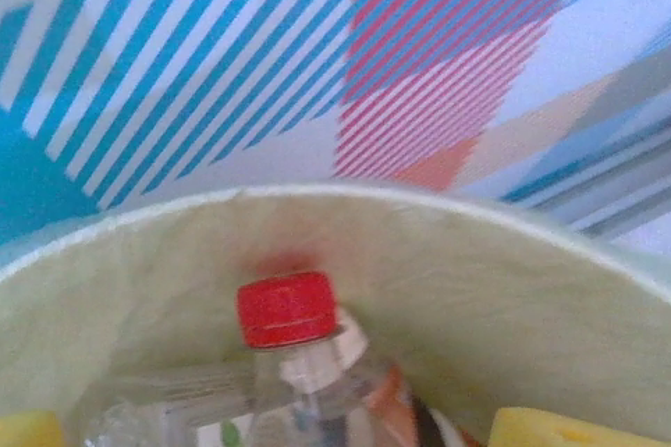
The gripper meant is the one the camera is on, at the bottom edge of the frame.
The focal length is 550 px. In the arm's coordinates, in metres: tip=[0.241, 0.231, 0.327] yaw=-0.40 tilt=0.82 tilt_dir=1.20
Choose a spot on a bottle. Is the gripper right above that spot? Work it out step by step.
Bottle: pixel (313, 432)
Where the gripper would land: (282, 438)
Gap right in the image ≈ 0.010 m
Gap up in the image ≈ 0.002 m
Image right, in the arm's axes = (cos(yaw), sin(yaw)) = (cos(-0.40), sin(-0.40)) = (0.921, -0.389)
Image up, in the arm's axes = (-sin(yaw), cos(yaw)) = (0.389, 0.921)
Move = gap right × image right + gap up × image up = 0.010 × (0.921, -0.389) + 0.002 × (0.389, 0.921) = (0.010, -0.002) m
New position = tip + move = (0.241, 0.231) + (0.010, -0.002) = (0.251, 0.229) m
Length of the move = √(0.010² + (-0.002)²) = 0.010 m
Lined up (within 0.02 m)? 0.010 < 0.02, so yes
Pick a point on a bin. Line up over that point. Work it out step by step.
Bin: pixel (503, 309)
Where the gripper would land: (282, 438)
Gap right in the image ≈ 0.065 m
Gap up in the image ≈ 0.034 m
Image right, in the arm's axes = (cos(yaw), sin(yaw)) = (cos(-0.40), sin(-0.40)) = (0.921, -0.389)
Image up, in the arm's axes = (-sin(yaw), cos(yaw)) = (0.389, 0.921)
Move = gap right × image right + gap up × image up = 0.065 × (0.921, -0.389) + 0.034 × (0.389, 0.921) = (0.073, 0.006) m
New position = tip + move = (0.241, 0.231) + (0.073, 0.006) = (0.314, 0.237) m
Length of the move = √(0.073² + 0.006²) = 0.073 m
Lined up before the move (within 0.02 m)? 0.073 ≥ 0.02, so no
